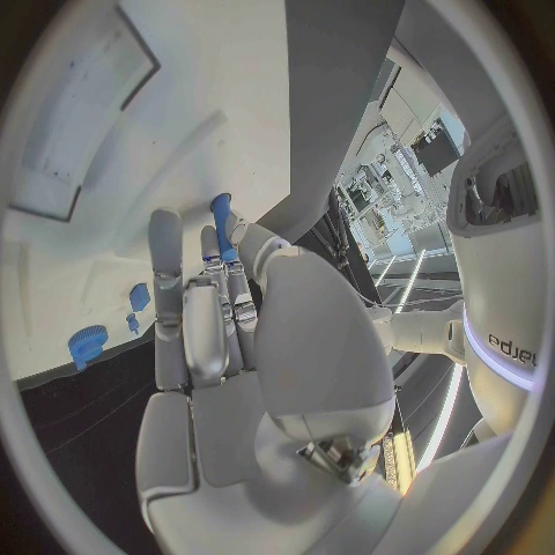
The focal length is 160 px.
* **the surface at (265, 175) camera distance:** 15.3 cm
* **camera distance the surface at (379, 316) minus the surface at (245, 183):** 21.1 cm
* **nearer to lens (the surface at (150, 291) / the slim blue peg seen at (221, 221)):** the slim blue peg seen at (221, 221)
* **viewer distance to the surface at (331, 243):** 67.6 cm
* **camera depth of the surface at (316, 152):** 17.7 cm
